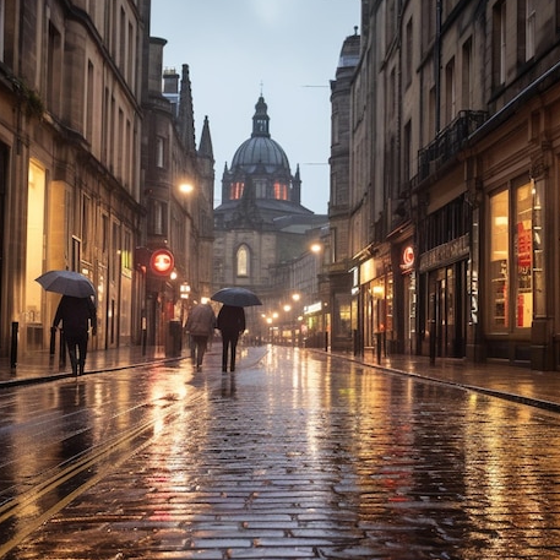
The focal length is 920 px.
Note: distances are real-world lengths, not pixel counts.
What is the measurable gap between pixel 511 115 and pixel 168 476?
18114 millimetres

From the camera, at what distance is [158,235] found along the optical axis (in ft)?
186

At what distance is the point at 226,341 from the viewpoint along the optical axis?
70.5ft

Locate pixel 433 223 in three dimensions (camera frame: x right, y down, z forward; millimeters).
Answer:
(5539, -2037, 33401)

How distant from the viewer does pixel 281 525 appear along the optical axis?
465 cm

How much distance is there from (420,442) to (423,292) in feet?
89.7

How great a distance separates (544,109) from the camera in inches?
807

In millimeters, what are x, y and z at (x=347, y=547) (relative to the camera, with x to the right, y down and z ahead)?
(308, 1221, 4197)

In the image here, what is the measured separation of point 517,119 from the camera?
72.9 ft

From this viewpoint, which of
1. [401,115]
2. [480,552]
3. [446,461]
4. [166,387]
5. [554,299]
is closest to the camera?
[480,552]

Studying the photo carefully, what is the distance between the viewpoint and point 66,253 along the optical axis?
2982 cm

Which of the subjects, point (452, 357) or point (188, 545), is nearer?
point (188, 545)

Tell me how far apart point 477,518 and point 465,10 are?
26.3 metres

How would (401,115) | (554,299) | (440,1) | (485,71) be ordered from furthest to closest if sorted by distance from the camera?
(401,115), (440,1), (485,71), (554,299)

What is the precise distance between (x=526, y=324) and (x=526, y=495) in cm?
1790

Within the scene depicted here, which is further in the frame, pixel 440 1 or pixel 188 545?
pixel 440 1

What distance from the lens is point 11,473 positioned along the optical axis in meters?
6.07

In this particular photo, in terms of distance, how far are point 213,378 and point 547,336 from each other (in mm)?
7368

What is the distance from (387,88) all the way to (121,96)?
1279 centimetres

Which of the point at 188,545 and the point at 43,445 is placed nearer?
the point at 188,545

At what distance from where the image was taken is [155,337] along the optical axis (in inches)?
2059

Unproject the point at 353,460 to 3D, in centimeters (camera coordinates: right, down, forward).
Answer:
(56, 137, 698)

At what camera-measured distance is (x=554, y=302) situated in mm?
20287
